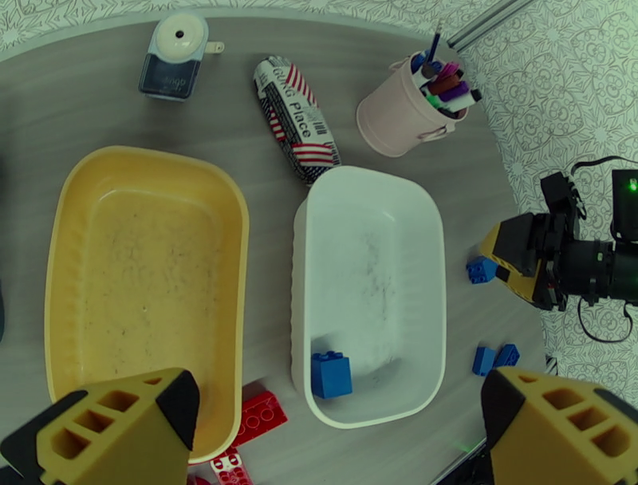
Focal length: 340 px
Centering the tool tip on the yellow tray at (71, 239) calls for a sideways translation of 22.6 cm to the left.
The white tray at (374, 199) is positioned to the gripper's right.
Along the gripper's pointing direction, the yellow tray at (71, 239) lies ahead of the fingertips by 13.9 cm.
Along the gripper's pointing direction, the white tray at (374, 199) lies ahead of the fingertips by 29.0 cm.
